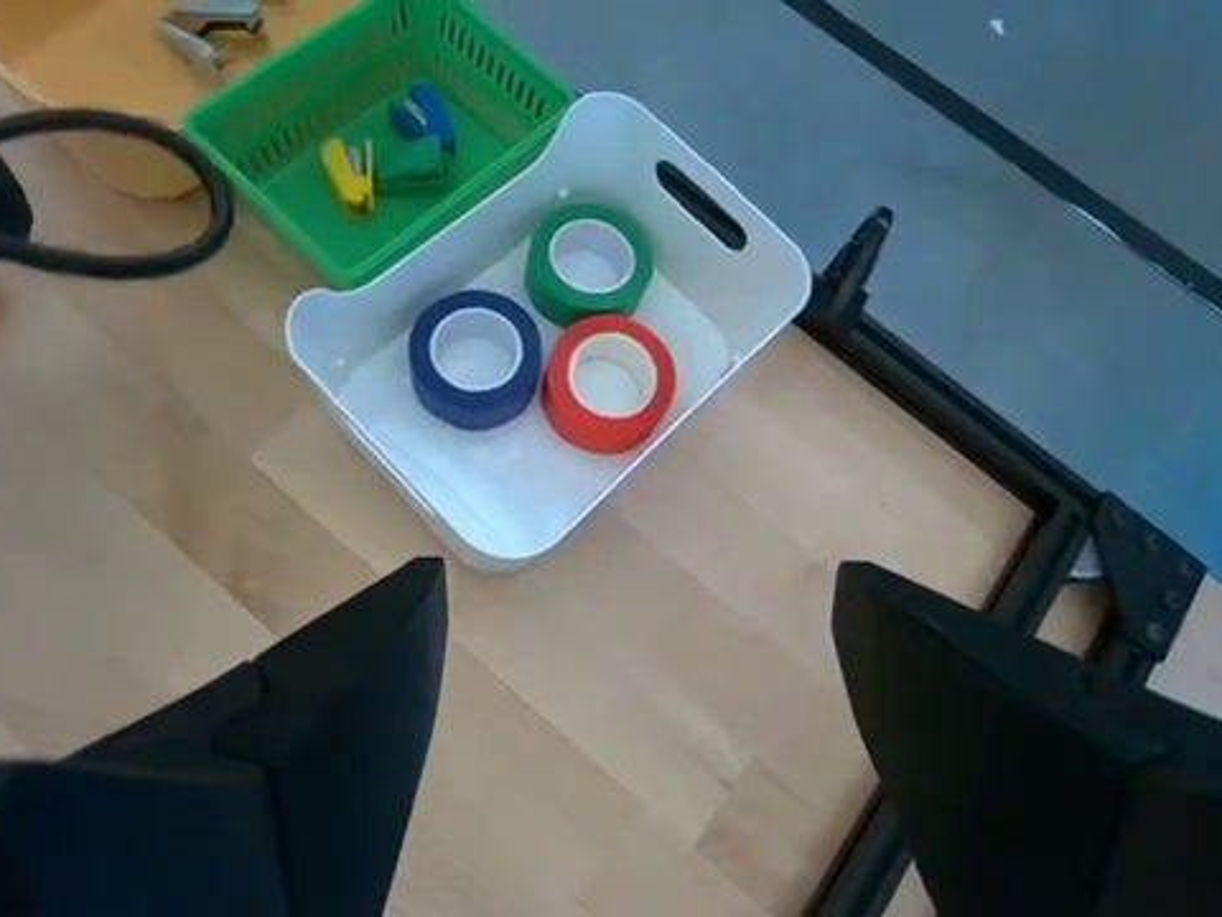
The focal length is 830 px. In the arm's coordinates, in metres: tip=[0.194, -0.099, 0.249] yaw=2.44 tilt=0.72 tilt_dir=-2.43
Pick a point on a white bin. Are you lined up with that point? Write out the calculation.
White bin: pixel (505, 485)
Going straight down, the gripper lands at: (516, 707)
Offset right in the picture ≈ -0.008 m
Offset up in the picture ≈ 0.099 m
Picture right, in the arm's axes = (cos(yaw), sin(yaw)) = (cos(2.44), sin(2.44)) = (-0.764, 0.645)
Picture up, in the arm's axes = (-sin(yaw), cos(yaw)) = (-0.645, -0.764)
Move = offset right × picture right + offset up × picture up = -0.008 × (-0.764, 0.645) + 0.099 × (-0.645, -0.764) = (-0.058, -0.081) m
New position = tip + move = (0.194, -0.099) + (-0.058, -0.081) = (0.136, -0.180) m
Length of the move = √((-0.058)² + (-0.081)²) = 0.100 m
Lined up (within 0.02 m)? 0.100 ≥ 0.02, so no
